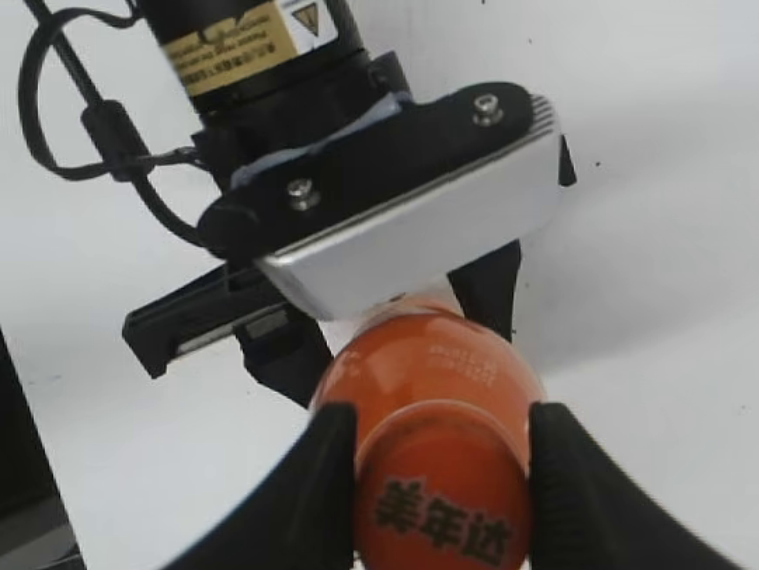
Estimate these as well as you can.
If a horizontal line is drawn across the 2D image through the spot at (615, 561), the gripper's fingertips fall above it.
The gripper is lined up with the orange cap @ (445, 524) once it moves 0.000 meters left and 0.009 meters down.
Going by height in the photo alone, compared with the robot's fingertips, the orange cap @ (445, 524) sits lower.
